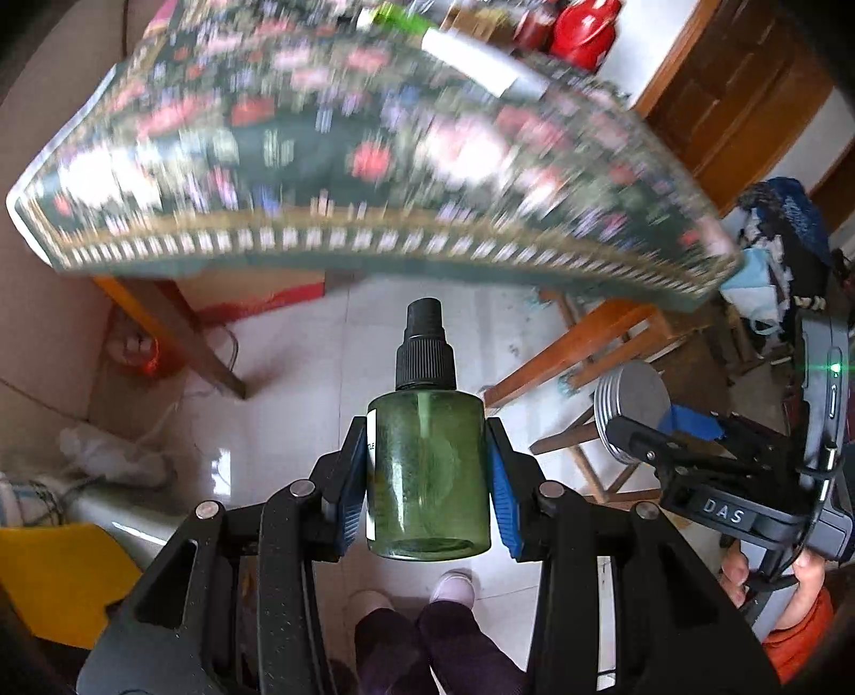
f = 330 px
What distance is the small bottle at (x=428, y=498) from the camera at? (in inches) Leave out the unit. 3.4
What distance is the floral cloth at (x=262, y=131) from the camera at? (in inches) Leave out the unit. 5.4
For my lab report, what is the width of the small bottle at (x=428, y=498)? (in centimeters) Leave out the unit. 3.8
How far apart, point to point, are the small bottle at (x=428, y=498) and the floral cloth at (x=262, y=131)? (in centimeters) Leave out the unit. 19.4
